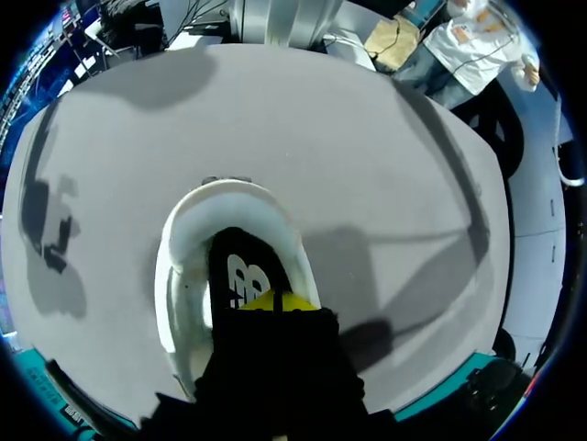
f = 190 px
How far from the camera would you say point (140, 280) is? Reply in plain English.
Point (140, 280) sits 14.3 cm from the camera.
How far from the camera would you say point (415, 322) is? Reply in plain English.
Point (415, 322) sits 19.2 cm from the camera.
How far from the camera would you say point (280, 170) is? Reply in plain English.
Point (280, 170) sits 18.4 cm from the camera.
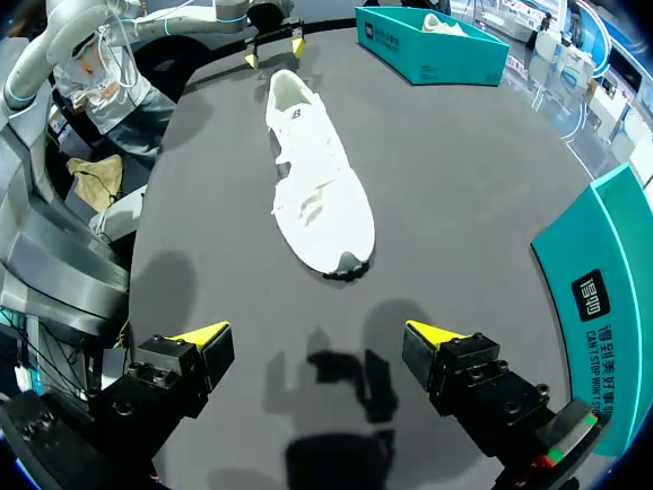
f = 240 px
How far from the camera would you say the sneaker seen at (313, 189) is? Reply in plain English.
The sneaker seen at (313, 189) sits 24.5 cm from the camera.
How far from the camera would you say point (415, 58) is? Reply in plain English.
Point (415, 58) sits 36.7 cm from the camera.
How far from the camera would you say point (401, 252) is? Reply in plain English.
Point (401, 252) sits 27.2 cm from the camera.
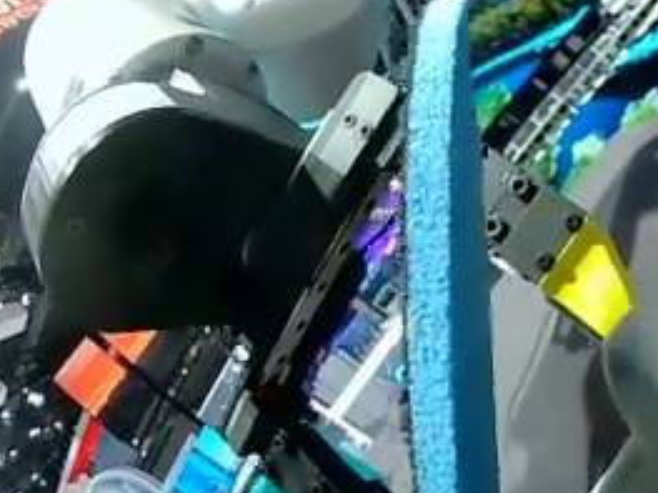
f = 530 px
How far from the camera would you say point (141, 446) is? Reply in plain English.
Point (141, 446) sits 607.2 cm from the camera.
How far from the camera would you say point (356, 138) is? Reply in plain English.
Point (356, 138) sits 14.4 cm from the camera.
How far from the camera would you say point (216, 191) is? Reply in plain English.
Point (216, 191) sits 14.8 cm from the camera.
